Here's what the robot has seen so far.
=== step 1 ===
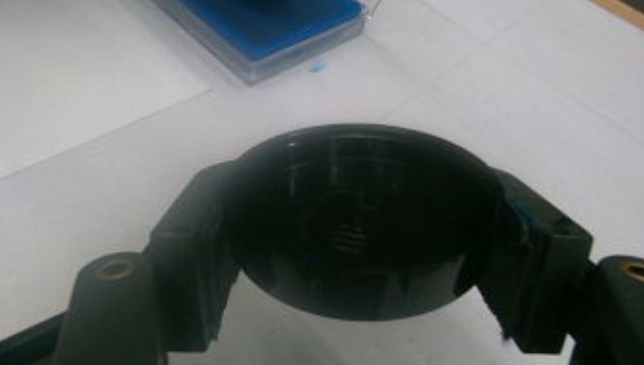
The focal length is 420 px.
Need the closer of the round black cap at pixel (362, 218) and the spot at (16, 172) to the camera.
round black cap at pixel (362, 218)
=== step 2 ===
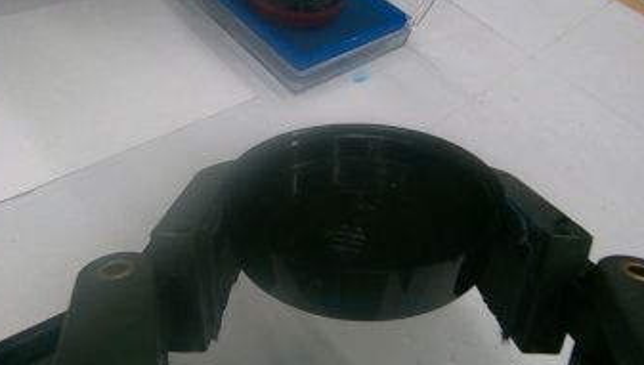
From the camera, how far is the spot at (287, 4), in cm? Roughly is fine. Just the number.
20
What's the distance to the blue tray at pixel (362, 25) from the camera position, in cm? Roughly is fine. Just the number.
22
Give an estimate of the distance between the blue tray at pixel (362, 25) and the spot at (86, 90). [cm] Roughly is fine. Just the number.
14
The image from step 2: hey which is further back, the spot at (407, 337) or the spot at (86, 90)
spot at (86, 90)
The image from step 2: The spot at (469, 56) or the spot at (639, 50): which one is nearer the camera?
spot at (469, 56)
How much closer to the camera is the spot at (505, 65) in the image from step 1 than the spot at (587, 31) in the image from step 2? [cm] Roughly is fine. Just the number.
4
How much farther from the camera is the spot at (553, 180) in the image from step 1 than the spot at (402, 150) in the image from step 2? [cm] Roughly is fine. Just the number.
10
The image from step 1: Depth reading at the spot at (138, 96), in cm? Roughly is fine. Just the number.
18
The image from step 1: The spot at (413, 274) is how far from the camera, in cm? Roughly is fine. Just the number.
7
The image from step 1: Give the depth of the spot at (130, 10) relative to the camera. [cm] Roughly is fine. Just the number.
22
